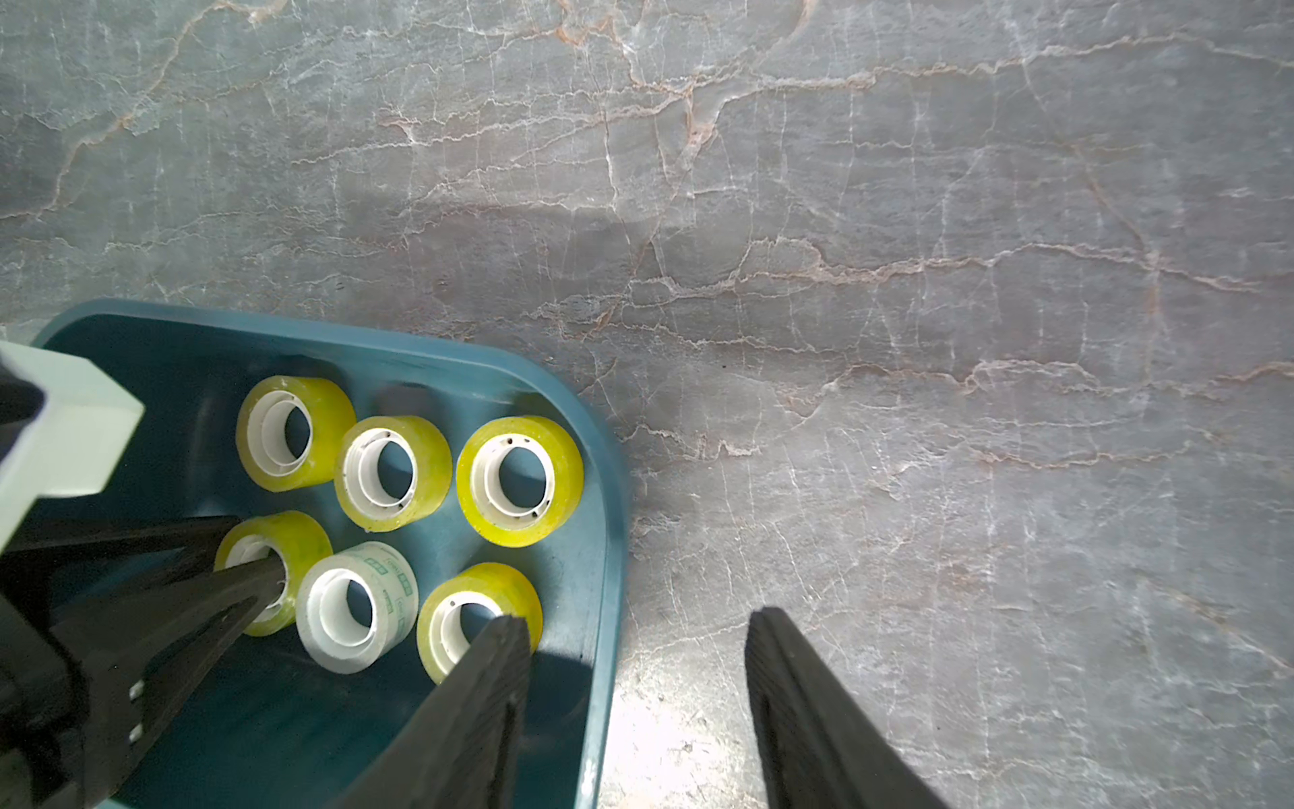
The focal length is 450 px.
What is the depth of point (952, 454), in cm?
16.6
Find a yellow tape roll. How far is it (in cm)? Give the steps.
Location: (280, 470)
Endpoints: (291, 489), (299, 378)
Apparent size = √((299 − 291)² + (489 − 378)²) = 111 px
Physical size ≈ 4.8 cm
Distance from the camera = focal length × physical size ÷ apparent size = 450 × 4.8 ÷ 111 = 19.5 cm
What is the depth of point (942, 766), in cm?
16.4
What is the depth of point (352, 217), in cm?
22.0
